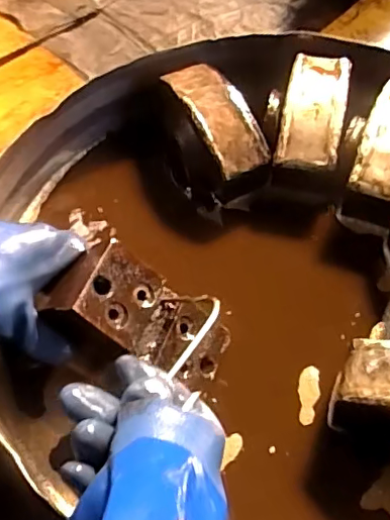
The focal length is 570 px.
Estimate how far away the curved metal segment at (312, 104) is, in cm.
59.5
